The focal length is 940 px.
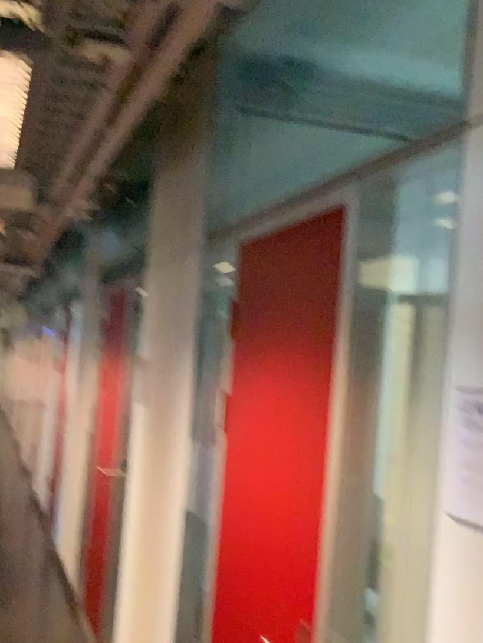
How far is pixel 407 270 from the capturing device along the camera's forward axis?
2004 mm

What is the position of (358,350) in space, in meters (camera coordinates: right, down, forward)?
(0.27, 0.07, 2.11)

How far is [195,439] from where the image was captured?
3.86m

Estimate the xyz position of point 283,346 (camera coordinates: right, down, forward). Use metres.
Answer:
(0.12, 0.07, 2.60)

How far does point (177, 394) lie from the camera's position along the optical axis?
418 centimetres

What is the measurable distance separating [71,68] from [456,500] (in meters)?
1.13

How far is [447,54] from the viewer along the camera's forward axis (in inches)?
152

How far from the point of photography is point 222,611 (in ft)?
10.5

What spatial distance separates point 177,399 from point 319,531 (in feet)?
6.71

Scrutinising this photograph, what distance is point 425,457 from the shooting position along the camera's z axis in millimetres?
1962

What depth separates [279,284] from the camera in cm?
268

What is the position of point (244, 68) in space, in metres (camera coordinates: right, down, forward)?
(0.01, -0.99, 3.69)

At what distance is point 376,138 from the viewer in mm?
4481

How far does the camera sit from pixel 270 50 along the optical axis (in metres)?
3.71
